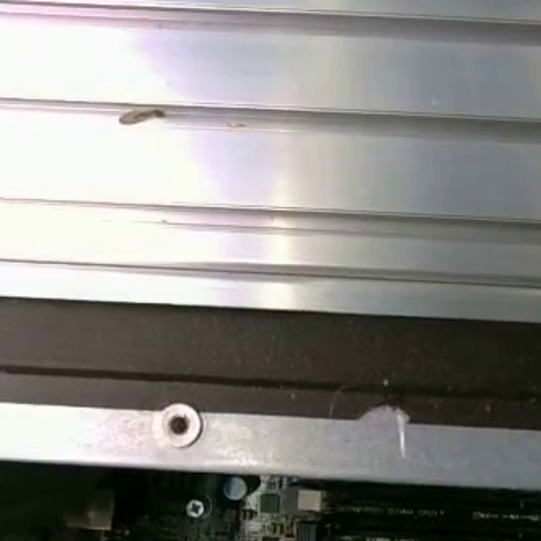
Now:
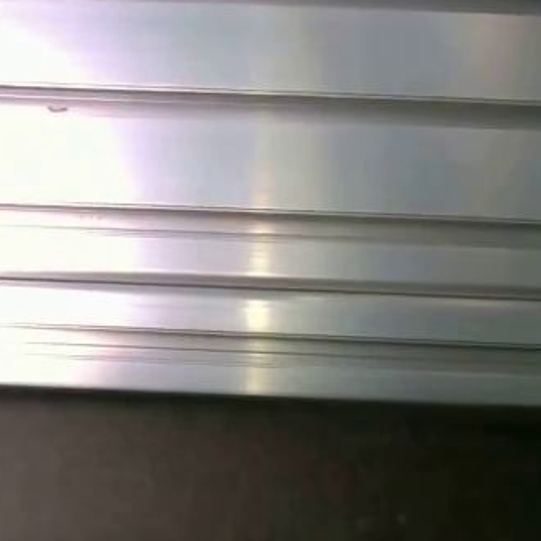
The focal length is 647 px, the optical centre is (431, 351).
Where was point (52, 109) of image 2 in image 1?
[232, 126]
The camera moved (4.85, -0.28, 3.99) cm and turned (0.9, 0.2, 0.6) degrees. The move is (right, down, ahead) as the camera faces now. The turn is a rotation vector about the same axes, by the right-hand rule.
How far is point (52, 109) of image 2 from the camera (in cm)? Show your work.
Match in image 1: (232, 126)
Lens distortion: too large to triangulate
Estimated depth ~ 21.6 cm
